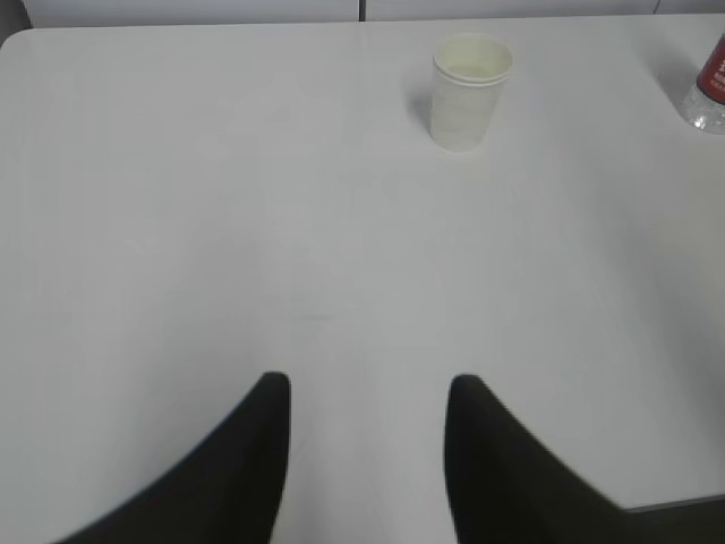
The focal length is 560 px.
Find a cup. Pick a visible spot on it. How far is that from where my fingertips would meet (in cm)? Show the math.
Where the fingertips would meet: at (373, 400), depth ≈ 12.0 cm
Cup: at (471, 62), depth ≈ 52.7 cm
Forward = object depth − fingertip depth = 52.7 − 12.0 = 40.7 cm
Right of the fingertips ≈ 10.1 cm
Down from the fingertips ≈ -21.1 cm
Distance = √(forward² + right² + down²) = √(40.7² + 10.1² + (-21.1)²) = 46.9 cm
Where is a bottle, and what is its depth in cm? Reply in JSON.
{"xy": [704, 104], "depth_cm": 55.7}
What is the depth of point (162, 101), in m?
0.560
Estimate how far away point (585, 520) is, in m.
0.071
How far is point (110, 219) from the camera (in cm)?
45.8
